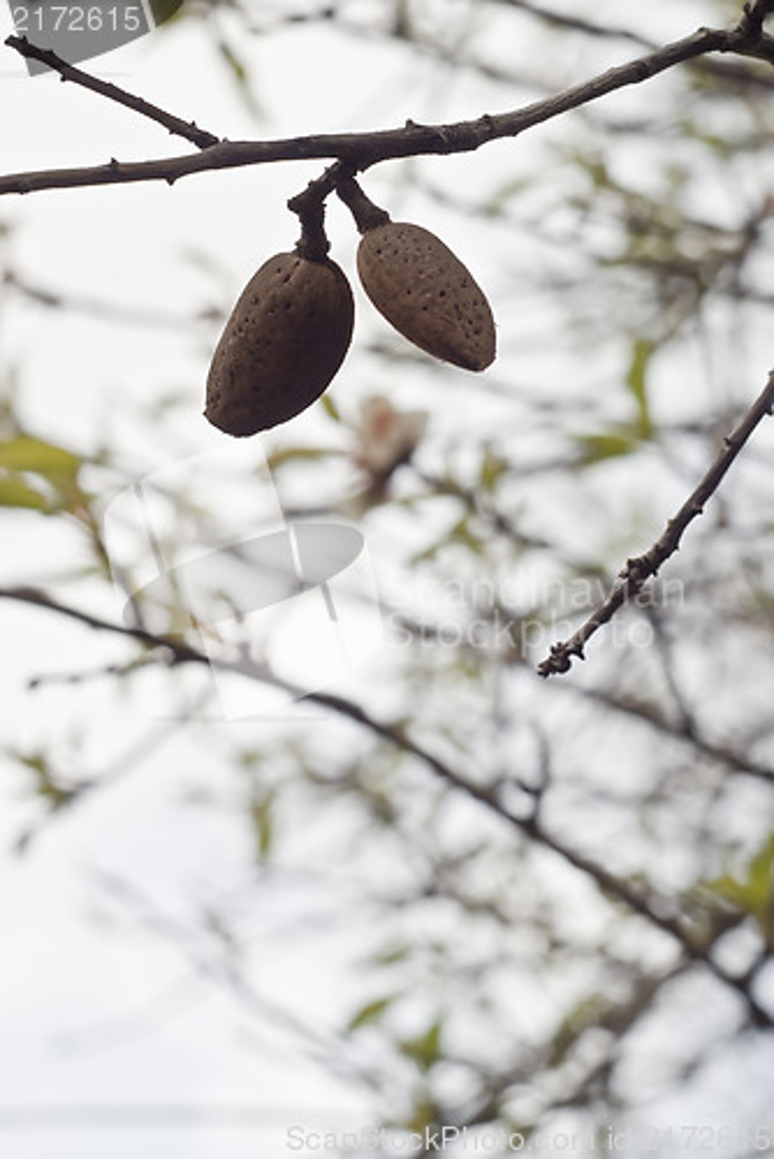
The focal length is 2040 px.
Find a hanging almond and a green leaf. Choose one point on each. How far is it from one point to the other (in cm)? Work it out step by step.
Hanging almond: at (422, 286), depth ≈ 38.0 cm
Green leaf: at (640, 383), depth ≈ 75.3 cm
Difference across the image ≈ 8.9 cm
Depth difference = 75.3 − 38.0 = 37.3 cm
Distance = √(difference across the image² + depth difference²) = √(8.9² + 37.3²) = 38.3 cm
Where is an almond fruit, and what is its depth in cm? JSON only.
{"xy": [279, 344], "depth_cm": 38.1}
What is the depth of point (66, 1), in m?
0.485
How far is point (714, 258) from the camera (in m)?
0.960
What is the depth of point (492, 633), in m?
0.860
